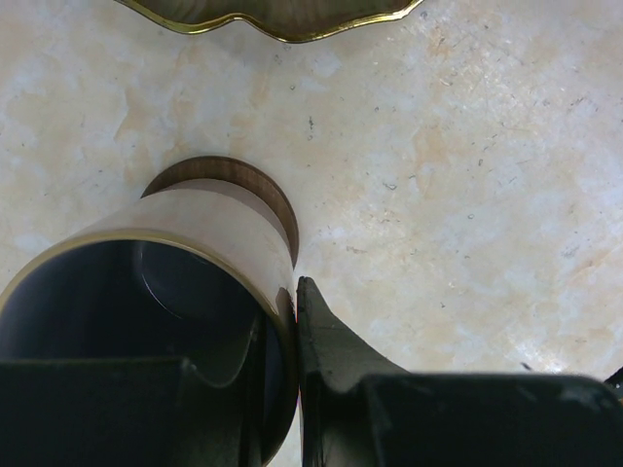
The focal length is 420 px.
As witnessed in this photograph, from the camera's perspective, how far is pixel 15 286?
10.3cm

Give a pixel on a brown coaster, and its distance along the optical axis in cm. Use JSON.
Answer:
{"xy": [252, 181], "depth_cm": 21.4}

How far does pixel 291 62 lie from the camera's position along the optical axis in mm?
206

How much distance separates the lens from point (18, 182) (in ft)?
0.707

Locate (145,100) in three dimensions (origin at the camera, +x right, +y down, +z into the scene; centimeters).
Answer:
(-8.4, -6.7, 20.8)

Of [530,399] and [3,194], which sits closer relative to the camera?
[530,399]

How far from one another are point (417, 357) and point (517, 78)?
15.9 centimetres

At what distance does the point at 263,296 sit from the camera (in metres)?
0.107

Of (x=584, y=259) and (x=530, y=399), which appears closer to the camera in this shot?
(x=530, y=399)

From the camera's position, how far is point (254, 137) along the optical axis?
8.45 inches

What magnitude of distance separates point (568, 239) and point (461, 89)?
0.101 m

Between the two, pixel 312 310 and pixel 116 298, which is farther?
pixel 116 298

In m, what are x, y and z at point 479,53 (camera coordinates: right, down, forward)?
(0.081, -0.088, 0.208)

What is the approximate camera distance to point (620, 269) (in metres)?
0.241

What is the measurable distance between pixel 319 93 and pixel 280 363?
0.470 feet

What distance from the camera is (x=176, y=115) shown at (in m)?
0.210

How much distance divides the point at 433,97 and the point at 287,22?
85 millimetres

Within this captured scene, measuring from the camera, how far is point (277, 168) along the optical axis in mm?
219

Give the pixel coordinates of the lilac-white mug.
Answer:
[195, 219]
